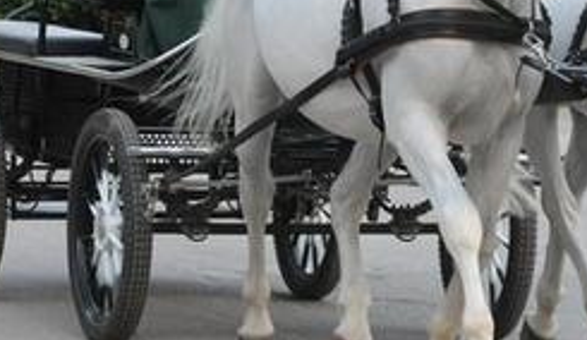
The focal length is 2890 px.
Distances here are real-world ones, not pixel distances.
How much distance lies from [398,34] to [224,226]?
1.76 meters

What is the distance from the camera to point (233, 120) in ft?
33.9

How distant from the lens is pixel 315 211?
11.2 meters

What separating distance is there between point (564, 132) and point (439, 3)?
7.56m

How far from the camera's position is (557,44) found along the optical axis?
9735 millimetres

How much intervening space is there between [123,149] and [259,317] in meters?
0.74

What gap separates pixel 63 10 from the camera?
20.6 metres

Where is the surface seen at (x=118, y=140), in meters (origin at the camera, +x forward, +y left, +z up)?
(9.99, 0.60, 0.10)

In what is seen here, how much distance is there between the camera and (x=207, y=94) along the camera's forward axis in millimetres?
10159

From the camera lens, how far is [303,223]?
10.6 m

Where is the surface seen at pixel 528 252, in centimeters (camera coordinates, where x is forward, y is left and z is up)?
(1033, -84, -30)

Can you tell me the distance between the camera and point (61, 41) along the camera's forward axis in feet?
35.8

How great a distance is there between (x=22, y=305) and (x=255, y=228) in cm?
142

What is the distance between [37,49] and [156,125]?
541 mm

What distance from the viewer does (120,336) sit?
10.0 m

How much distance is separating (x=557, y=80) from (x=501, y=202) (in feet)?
1.48

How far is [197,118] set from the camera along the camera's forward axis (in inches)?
403

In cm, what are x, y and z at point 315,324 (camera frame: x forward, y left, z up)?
(1099, -8, -59)

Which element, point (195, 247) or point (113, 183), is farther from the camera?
point (195, 247)
